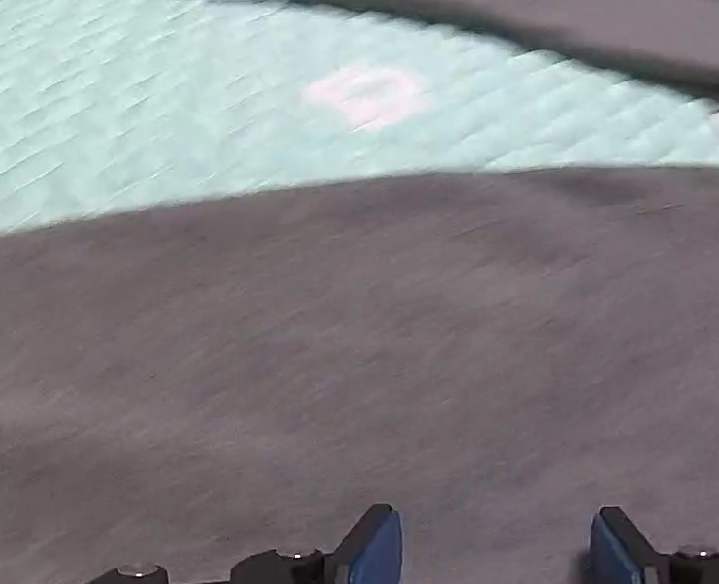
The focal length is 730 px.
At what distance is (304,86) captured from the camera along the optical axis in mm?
297

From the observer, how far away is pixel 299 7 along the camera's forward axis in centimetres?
35.1

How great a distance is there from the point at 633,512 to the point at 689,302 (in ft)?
0.285

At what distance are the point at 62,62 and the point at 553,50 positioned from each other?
238 mm

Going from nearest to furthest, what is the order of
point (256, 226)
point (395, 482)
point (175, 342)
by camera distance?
1. point (395, 482)
2. point (175, 342)
3. point (256, 226)

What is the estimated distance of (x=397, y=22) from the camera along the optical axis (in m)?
0.347

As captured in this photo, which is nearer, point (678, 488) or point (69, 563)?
point (69, 563)

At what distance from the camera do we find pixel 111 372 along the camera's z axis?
186mm

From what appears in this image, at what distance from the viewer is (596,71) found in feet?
1.101

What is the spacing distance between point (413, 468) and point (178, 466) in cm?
5.8

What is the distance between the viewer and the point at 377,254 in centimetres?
22.4

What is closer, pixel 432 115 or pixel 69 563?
pixel 69 563

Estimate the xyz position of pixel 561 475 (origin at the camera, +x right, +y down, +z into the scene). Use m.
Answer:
(0.050, 0.047, 0.173)

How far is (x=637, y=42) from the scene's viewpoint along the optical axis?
0.346m

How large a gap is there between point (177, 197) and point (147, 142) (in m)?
0.037

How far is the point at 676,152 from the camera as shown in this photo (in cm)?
29.4

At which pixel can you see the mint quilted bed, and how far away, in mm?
(115, 117), 273 mm

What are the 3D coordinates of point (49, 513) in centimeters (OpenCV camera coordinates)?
(-7.6, 5.0, 15.6)
